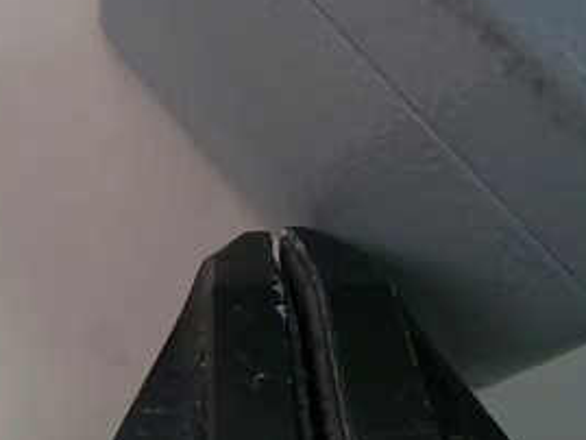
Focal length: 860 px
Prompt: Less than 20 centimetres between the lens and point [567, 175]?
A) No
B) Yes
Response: B

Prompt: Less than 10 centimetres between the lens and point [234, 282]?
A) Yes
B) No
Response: A

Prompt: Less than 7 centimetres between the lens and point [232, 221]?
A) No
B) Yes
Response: A

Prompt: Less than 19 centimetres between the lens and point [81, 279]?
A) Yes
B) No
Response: A

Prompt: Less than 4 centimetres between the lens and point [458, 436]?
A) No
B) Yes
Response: A

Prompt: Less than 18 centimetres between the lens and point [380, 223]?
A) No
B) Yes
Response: B

